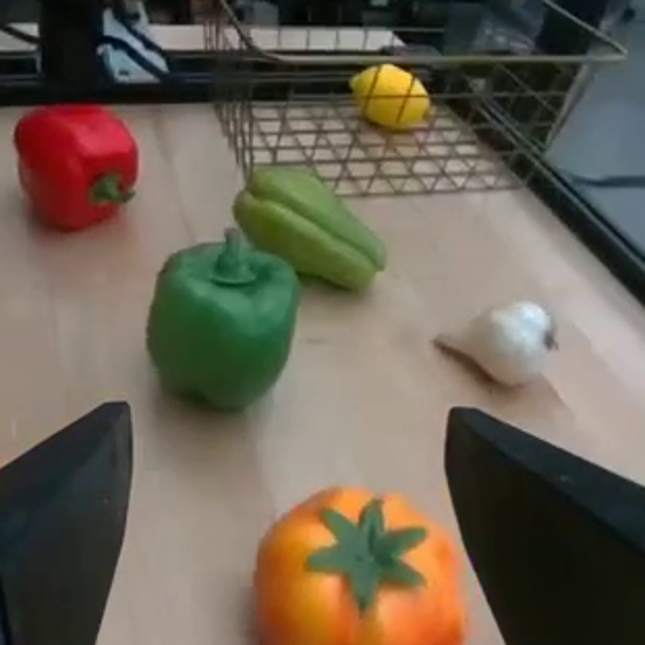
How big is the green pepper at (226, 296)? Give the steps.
Real size ≈ 8.5 cm
Opposite edges: (203, 400), (241, 235)
Size in the image = √((241 − 203)² + (400 − 235)²) = 169 px
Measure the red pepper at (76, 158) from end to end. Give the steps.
Real size ≈ 7.9 cm
Opposite edges: (70, 103), (85, 225)
Size in the image = √((85 − 70)² + (225 − 103)²) = 123 px
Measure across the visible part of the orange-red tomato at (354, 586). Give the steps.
Real size ≈ 7.5 cm
Opposite edges: (254, 586), (459, 586)
Size in the image = 459 − 254 = 205 px
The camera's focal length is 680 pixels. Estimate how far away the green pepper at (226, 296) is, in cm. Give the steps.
Distance = focal length × real size ÷ size in the image = 680 × 8.5 ÷ 169 = 34.2 cm
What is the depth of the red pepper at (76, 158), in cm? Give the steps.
Distance = focal length × real size ÷ size in the image = 680 × 7.9 ÷ 123 = 43.7 cm
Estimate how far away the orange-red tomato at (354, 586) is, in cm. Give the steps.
Distance = focal length × real size ÷ size in the image = 680 × 7.5 ÷ 205 = 24.9 cm
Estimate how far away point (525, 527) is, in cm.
8.1
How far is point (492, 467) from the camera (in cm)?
8.8
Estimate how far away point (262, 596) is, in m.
0.25
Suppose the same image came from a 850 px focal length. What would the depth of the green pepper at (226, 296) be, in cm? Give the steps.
Distance = focal length × real size ÷ size in the image = 850 × 8.5 ÷ 169 = 42.8 cm
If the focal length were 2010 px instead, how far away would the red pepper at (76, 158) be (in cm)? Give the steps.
Distance = focal length × real size ÷ size in the image = 2010 × 7.9 ÷ 123 = 129.1 cm
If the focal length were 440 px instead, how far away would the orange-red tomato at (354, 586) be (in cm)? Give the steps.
Distance = focal length × real size ÷ size in the image = 440 × 7.5 ÷ 205 = 16.1 cm
